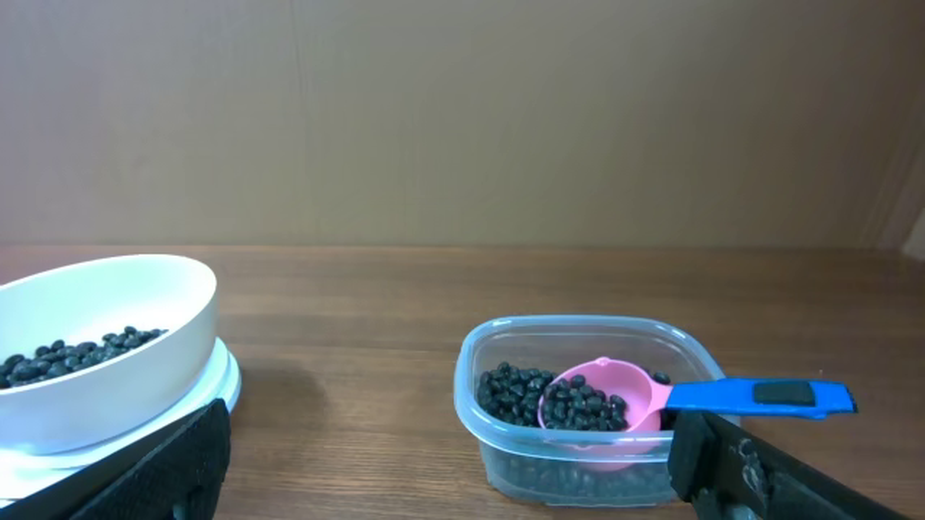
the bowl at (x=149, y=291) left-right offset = left by 255mm
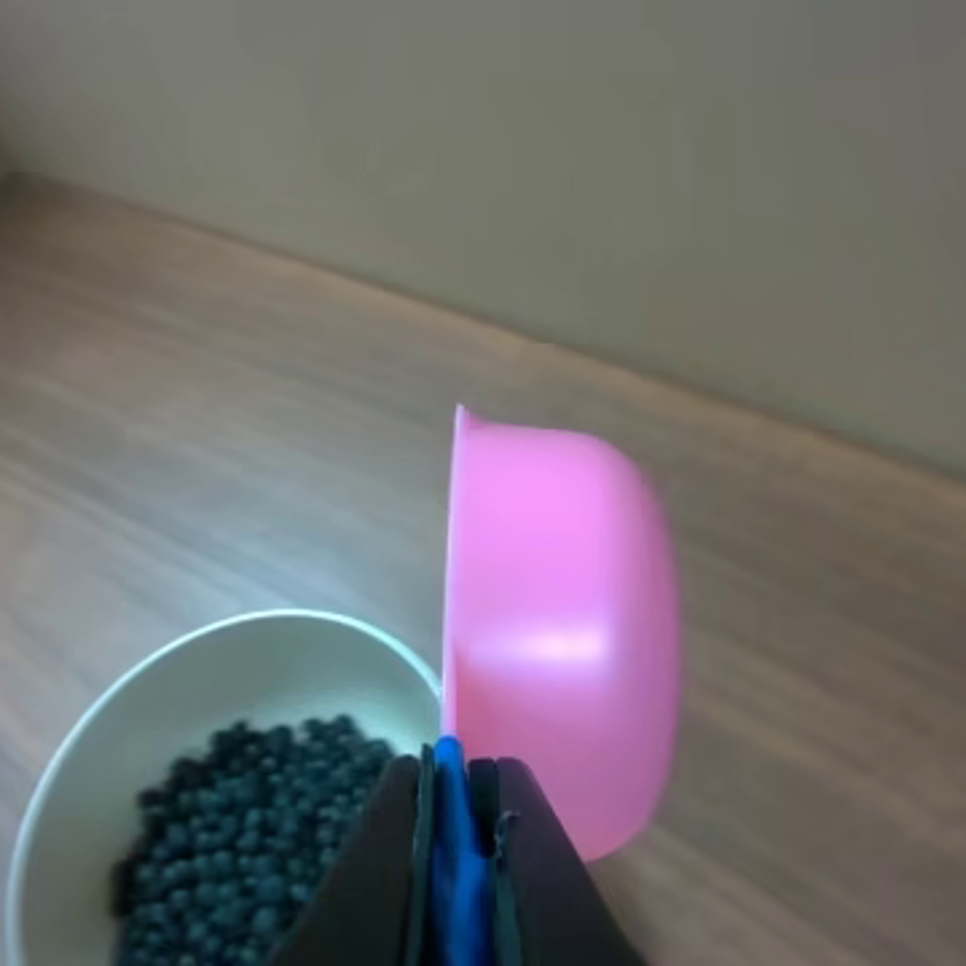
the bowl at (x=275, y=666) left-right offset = left by 80mm
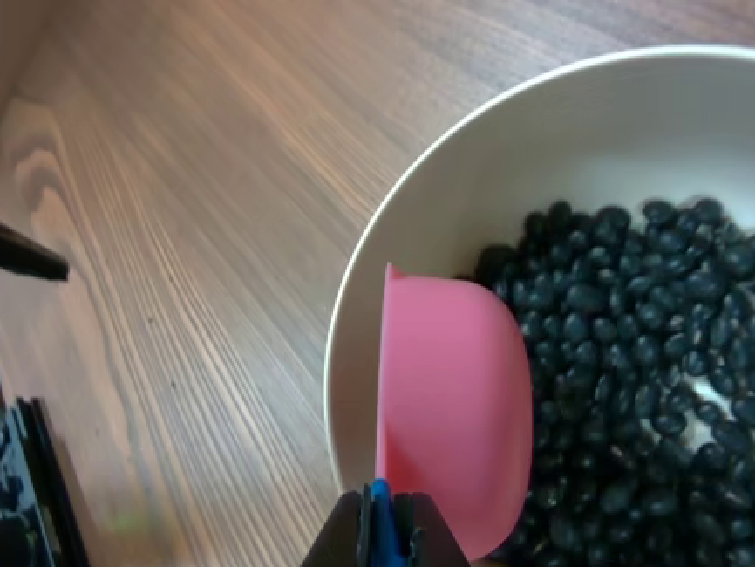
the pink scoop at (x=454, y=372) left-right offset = right by 14mm
